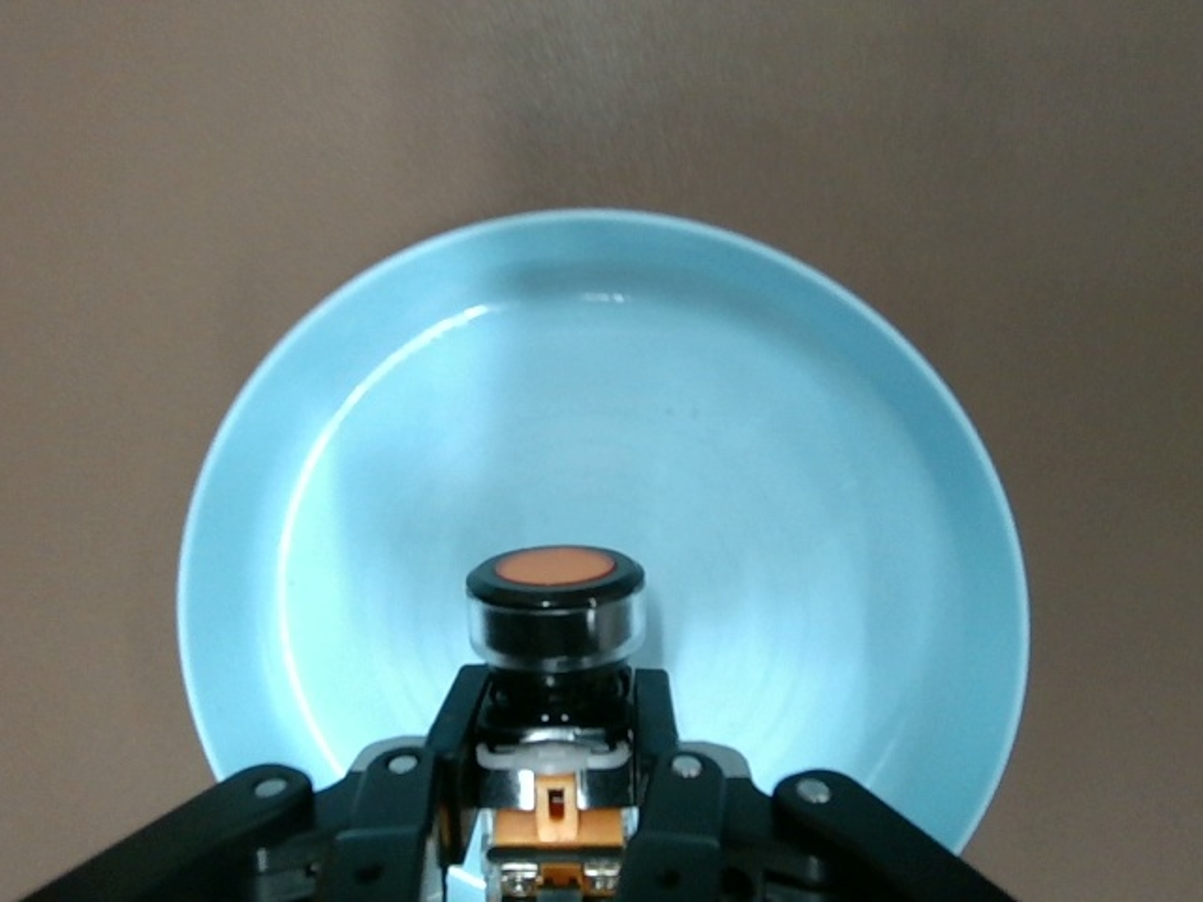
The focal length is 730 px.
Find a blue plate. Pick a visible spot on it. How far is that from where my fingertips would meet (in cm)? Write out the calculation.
Where the fingertips would meet: pixel (561, 734), depth ≈ 16.4 cm
Blue plate: pixel (636, 384), depth ≈ 15.9 cm
Forward = object depth − fingertip depth = 15.9 − 16.4 = -0.5 cm
Right of the fingertips ≈ 1.7 cm
Down from the fingertips ≈ -7.9 cm
Straight-line distance = √(forward² + right² + down²) = √((-0.5)² + 1.7² + (-7.9)²) = 8.1 cm
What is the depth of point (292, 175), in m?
0.167
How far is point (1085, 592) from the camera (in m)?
0.168
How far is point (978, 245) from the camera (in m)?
0.159
